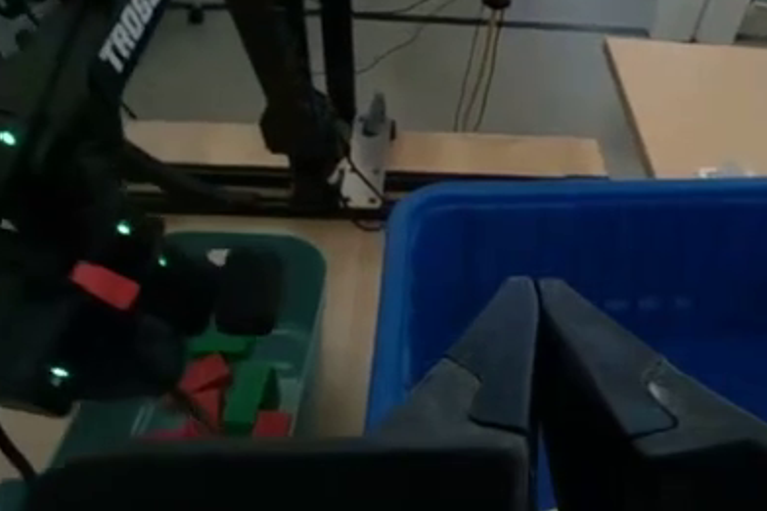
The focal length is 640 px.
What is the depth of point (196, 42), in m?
2.441
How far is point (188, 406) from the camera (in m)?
0.563
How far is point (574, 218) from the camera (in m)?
0.541
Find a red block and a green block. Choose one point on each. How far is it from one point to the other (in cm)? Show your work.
Red block: at (272, 421), depth ≈ 54.8 cm
Green block: at (257, 380), depth ≈ 57.7 cm
Difference across the image ≈ 3.6 cm
Depth difference = 57.7 − 54.8 = 2.9 cm
Distance = √(difference across the image² + depth difference²) = √(3.6² + 2.9²) = 4.6 cm
